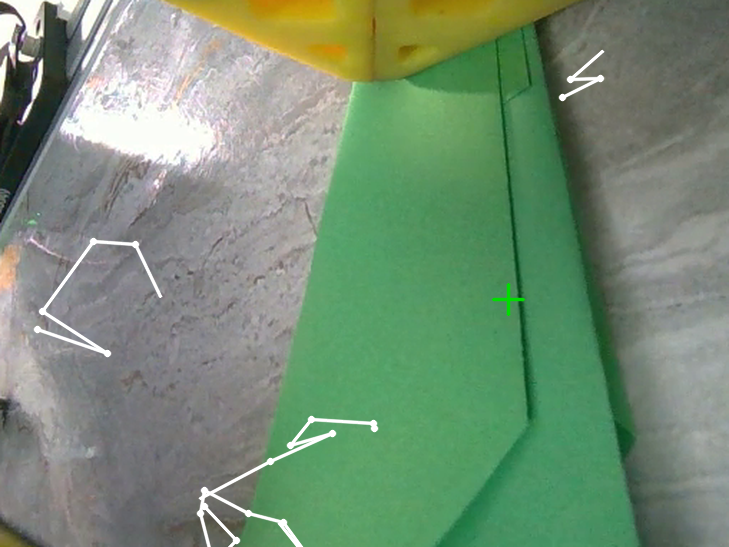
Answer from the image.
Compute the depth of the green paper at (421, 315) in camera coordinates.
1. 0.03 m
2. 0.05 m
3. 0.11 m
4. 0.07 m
4. 0.07 m
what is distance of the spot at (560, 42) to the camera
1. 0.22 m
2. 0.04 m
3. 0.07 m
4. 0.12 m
3. 0.07 m
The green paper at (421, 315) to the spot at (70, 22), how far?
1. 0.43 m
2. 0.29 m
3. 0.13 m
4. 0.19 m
2. 0.29 m
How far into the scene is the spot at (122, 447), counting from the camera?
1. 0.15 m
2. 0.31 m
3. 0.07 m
1. 0.15 m
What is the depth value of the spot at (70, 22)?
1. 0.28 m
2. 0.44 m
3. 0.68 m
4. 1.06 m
1. 0.28 m
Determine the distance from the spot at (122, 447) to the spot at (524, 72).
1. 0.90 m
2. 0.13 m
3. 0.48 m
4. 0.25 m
2. 0.13 m
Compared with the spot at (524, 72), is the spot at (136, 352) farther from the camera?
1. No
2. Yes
2. Yes
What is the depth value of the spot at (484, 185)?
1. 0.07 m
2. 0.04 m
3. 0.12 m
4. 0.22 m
1. 0.07 m
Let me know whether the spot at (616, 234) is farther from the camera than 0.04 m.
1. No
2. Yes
2. Yes
